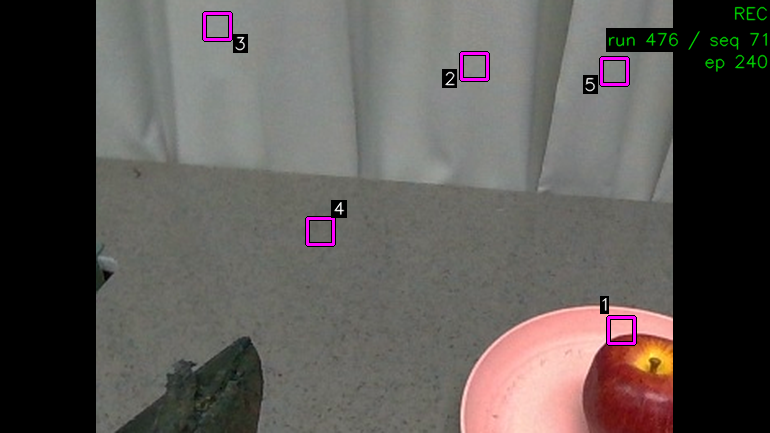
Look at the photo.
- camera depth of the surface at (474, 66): 0.651 m
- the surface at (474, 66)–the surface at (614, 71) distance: 0.138 m
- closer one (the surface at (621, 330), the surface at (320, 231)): the surface at (621, 330)
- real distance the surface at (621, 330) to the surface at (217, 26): 0.491 m
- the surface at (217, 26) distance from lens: 0.688 m
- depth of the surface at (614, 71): 0.622 m
